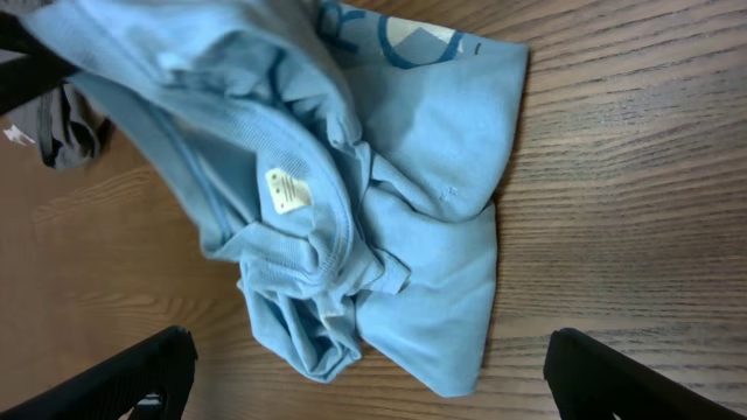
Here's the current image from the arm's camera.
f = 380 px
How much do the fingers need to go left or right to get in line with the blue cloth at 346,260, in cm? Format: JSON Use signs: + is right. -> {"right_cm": -1.4}
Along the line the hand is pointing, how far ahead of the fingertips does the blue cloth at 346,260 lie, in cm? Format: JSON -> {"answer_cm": 11.2}
